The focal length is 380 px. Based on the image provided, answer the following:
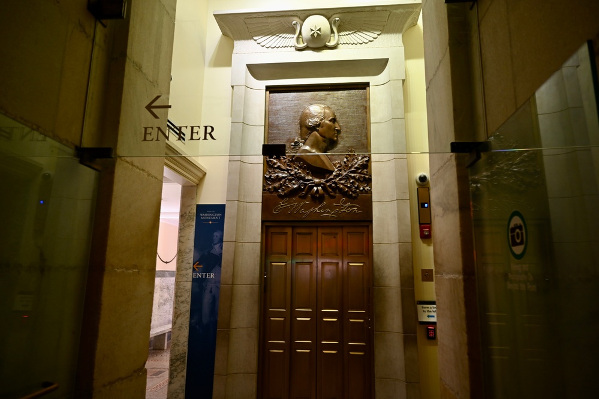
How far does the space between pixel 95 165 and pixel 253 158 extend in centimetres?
363

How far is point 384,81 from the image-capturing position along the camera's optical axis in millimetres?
5445

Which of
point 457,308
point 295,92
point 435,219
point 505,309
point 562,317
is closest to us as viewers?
point 562,317

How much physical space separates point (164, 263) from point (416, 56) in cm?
903

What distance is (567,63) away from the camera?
43.6 inches

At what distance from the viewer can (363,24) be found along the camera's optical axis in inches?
210

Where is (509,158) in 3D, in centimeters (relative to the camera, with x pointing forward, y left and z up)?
(153, -84, 16)

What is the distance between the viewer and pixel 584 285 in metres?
1.07

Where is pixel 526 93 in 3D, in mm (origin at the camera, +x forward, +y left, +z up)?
(1449, -857, 399)

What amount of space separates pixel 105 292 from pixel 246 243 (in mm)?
3473

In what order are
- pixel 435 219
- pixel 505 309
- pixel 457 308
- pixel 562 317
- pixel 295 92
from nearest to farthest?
pixel 562 317 < pixel 505 309 < pixel 457 308 < pixel 435 219 < pixel 295 92

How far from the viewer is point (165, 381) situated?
6484 millimetres

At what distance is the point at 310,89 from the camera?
207 inches

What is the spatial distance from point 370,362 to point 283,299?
143 centimetres

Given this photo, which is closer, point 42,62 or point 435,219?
point 42,62

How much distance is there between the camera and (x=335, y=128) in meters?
3.69

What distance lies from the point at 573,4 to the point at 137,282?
7.60ft

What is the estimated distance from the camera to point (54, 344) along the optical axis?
1777 mm

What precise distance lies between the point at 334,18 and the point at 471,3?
3.59m

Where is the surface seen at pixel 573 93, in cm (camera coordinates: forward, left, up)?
(108, -77, 30)

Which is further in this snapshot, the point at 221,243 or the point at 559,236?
the point at 221,243

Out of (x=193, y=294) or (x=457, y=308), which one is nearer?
(x=457, y=308)

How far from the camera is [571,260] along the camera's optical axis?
1.13 m
